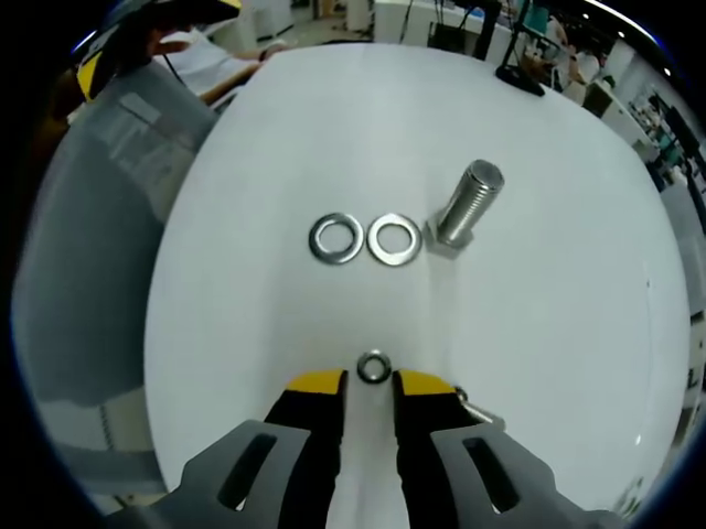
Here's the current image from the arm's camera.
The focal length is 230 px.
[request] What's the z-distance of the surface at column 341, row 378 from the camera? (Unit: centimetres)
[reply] 9.6 centimetres
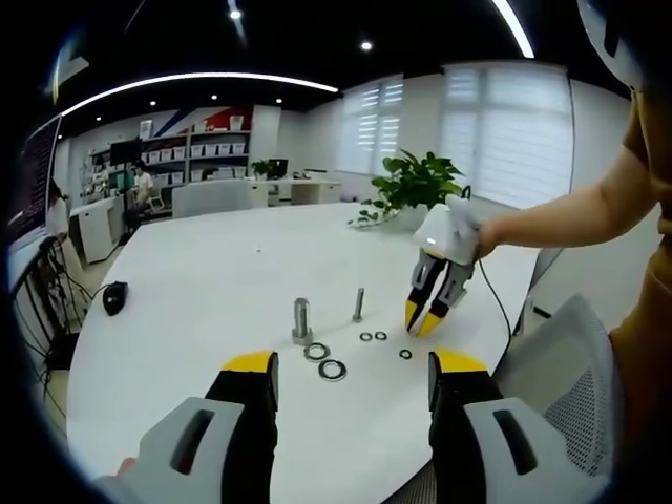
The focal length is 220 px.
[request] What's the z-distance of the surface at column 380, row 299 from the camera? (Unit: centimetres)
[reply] 42.3 centimetres
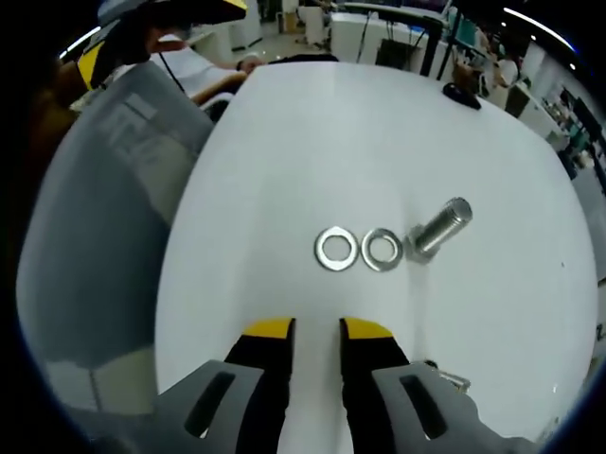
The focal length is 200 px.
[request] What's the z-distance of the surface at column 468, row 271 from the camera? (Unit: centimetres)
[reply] 14.1 centimetres
